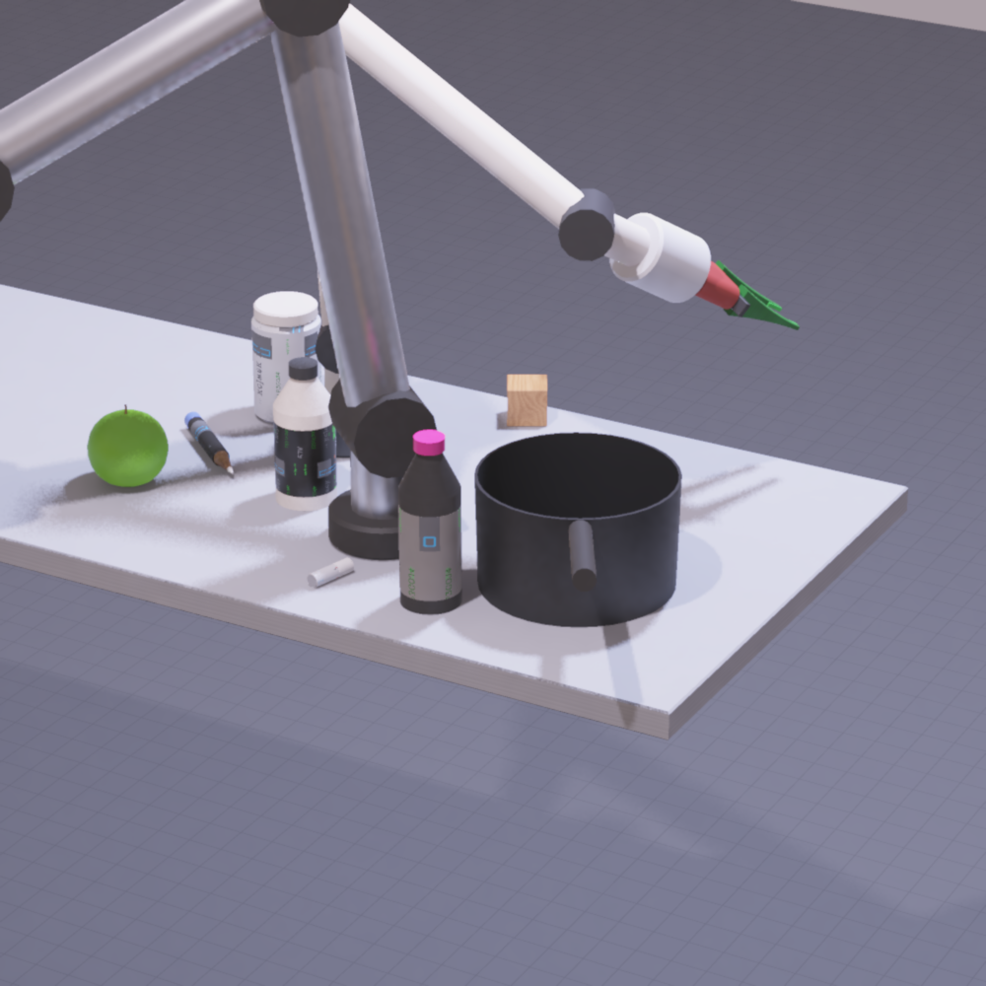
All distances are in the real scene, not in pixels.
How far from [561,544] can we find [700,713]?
1737 millimetres

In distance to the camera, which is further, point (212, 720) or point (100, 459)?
point (212, 720)

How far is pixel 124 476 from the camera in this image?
3.522m

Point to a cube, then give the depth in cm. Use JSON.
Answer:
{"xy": [527, 400], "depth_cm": 368.0}

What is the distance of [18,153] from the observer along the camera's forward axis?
3.168 metres

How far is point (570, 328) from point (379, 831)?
5.871ft

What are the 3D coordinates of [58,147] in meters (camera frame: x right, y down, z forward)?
(-0.400, -0.319, 3.176)

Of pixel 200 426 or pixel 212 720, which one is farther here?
pixel 212 720

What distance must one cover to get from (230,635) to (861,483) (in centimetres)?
178.1

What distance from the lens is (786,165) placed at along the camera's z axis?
7.021 meters

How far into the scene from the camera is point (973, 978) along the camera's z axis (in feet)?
14.154

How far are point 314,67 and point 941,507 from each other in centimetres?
256.4

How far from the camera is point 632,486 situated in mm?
3401

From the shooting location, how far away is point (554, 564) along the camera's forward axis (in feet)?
10.646

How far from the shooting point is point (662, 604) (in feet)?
10.860

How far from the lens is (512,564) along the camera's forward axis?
10.721 ft

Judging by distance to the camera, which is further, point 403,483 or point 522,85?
point 522,85

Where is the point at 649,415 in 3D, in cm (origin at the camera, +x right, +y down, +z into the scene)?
(26.7, -13.2, 588.4)
